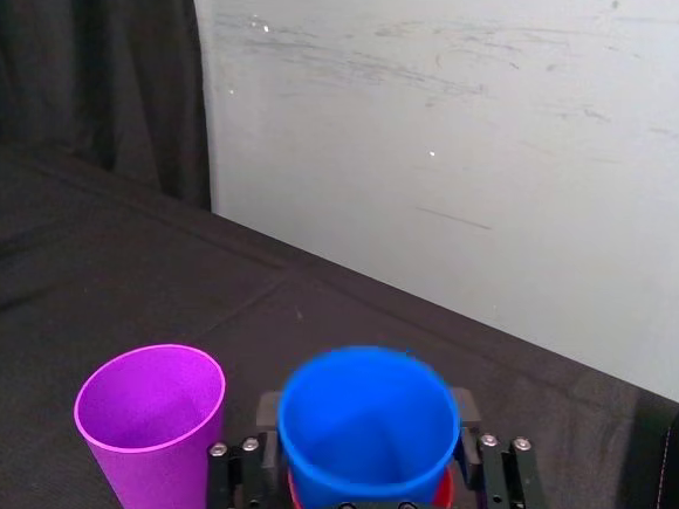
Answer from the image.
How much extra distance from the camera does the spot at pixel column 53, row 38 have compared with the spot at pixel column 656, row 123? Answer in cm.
~19.0 cm

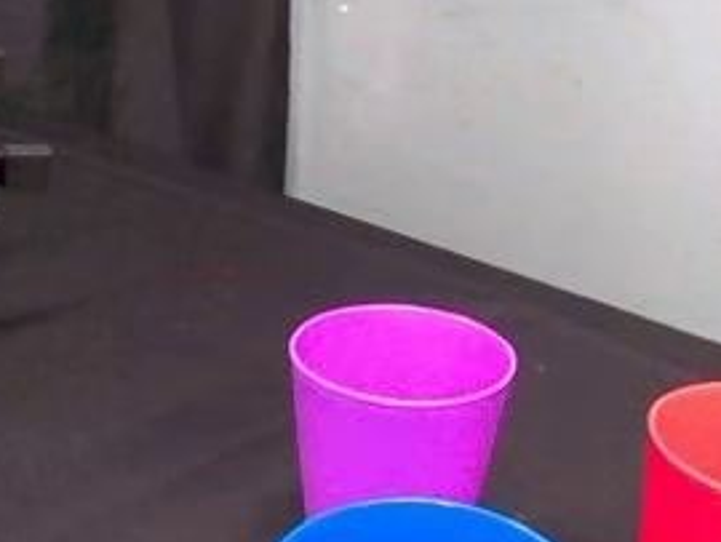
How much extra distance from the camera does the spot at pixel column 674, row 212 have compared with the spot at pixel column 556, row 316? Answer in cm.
~29.6 cm

